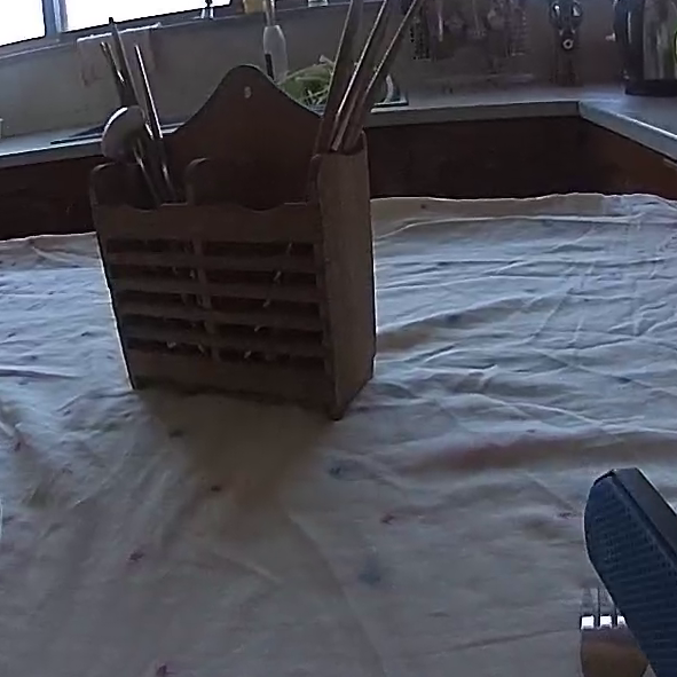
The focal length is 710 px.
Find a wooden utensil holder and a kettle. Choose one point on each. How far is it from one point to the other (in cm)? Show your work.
Wooden utensil holder: at (230, 298), depth ≈ 37.6 cm
Kettle: at (645, 18), depth ≈ 126.1 cm
Difference across the image ≈ 93.1 cm
Depth difference = 126.1 - 37.6 = 88.5 cm
Total distance = sqrt(difference across the image^2 + depth difference^2) = sqrt(93.1^2 + 88.5^2) = 128.5 cm
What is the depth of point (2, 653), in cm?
21.6
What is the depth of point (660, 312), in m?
0.431
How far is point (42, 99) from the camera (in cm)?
201.8
